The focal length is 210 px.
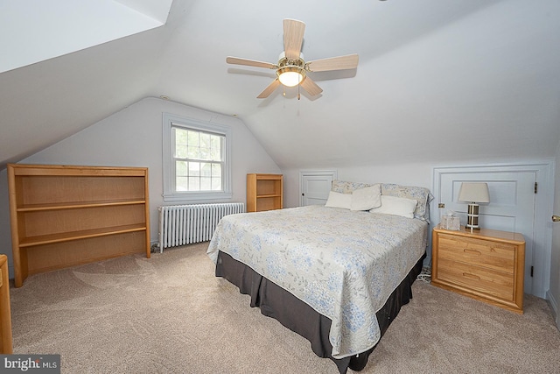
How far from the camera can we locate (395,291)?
166 cm

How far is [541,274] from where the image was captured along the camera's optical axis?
2.09m

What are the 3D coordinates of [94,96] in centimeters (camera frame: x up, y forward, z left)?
(84, 193, 173)

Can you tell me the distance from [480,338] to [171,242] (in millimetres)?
3574

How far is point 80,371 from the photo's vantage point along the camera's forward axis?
47.6 inches

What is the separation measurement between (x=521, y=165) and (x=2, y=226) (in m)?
5.74

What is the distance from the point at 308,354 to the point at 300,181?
3.45 m

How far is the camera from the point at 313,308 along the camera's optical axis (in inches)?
52.2

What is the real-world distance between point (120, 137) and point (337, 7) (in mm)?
3128

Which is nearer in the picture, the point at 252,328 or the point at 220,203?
the point at 252,328

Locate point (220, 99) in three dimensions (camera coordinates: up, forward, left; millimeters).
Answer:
(1333, 3154, 900)

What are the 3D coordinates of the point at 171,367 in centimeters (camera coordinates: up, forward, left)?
(-109, 125, 66)

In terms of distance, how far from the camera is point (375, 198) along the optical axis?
294cm

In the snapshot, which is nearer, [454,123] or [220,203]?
[454,123]

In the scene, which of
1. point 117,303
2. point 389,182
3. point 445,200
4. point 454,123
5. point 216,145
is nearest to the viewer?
point 117,303

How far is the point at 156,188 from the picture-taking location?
3277mm

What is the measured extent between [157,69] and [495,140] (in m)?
3.69

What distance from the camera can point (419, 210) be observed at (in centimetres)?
264

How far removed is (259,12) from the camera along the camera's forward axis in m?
1.52

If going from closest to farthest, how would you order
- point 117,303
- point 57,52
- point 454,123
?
point 57,52, point 117,303, point 454,123

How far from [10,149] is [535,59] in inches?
171

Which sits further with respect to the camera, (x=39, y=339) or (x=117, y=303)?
(x=117, y=303)

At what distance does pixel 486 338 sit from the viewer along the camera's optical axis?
1.49 m
